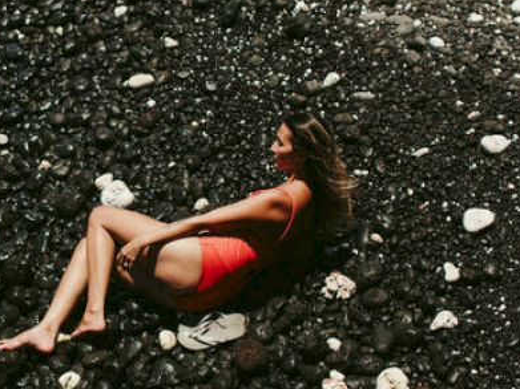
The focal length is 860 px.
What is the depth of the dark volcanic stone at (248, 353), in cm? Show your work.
Endpoints: (250, 336), (250, 374)
True span ~ 26.7 cm
Apparent span = 374 - 336 = 38 px
Depth = focal length * true span / apparent span = 860 * 26.7 / 38 = 604.3 cm
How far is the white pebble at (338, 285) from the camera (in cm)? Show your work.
Endpoints: (321, 288), (356, 288)
True span ~ 26.7 cm
Apparent span = 356 - 321 = 35 px
Depth = focal length * true span / apparent span = 860 * 26.7 / 35 = 656.1 cm
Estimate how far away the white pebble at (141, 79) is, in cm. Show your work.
Endpoints: (124, 85), (153, 76)
True span ~ 29.2 cm
Apparent span = sqrt((153 - 124)**2 + (85 - 76)**2) = 30 px
Depth = focal length * true span / apparent span = 860 * 29.2 / 30 = 837.1 cm
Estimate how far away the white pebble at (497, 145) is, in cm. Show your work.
Endpoints: (480, 143), (511, 143)
True span ~ 25.9 cm
Apparent span = 511 - 480 = 31 px
Depth = focal length * true span / apparent span = 860 * 25.9 / 31 = 718.5 cm
